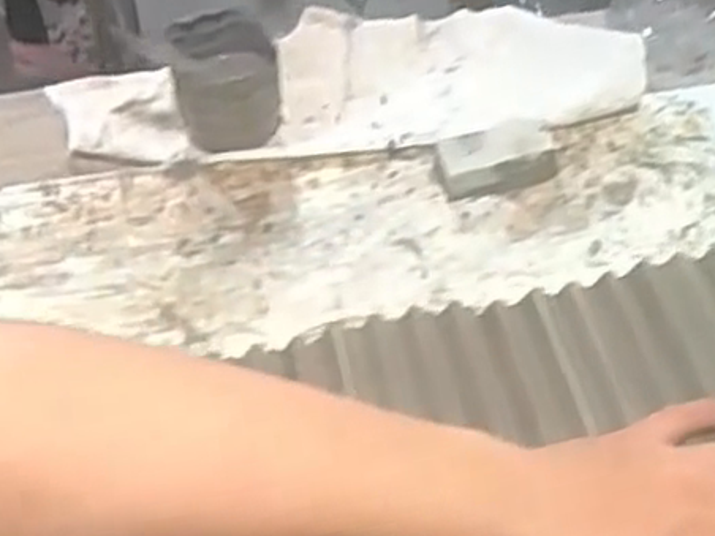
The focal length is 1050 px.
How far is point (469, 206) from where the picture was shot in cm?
63.6

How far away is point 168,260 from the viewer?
61.8 centimetres

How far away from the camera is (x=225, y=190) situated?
25.91 inches

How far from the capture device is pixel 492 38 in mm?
749

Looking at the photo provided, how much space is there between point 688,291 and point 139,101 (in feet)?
1.275

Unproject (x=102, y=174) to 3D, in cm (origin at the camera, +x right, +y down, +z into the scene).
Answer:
(-15.8, -5.7, 67.8)

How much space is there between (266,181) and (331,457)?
0.361 metres

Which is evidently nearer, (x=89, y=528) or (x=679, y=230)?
(x=89, y=528)

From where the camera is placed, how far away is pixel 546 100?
27.28 inches

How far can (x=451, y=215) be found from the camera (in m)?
0.632

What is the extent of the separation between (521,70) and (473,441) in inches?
16.36

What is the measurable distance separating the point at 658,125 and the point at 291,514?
1.501 ft

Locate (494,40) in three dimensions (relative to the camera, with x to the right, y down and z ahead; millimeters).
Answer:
(97, -158, 748)

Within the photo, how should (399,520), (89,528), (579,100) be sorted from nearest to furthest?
(89,528) → (399,520) → (579,100)

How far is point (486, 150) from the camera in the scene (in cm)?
64.2

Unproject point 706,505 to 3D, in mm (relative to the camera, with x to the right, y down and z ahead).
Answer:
(131, 88, 376)

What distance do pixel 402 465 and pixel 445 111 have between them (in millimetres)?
414

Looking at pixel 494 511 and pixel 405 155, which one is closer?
pixel 494 511

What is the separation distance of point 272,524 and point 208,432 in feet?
0.118

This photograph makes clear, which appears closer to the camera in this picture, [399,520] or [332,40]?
[399,520]

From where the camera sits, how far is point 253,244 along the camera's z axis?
2.040ft

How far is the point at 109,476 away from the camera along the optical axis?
287 millimetres

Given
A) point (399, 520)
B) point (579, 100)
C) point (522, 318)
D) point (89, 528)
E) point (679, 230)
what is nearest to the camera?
point (89, 528)
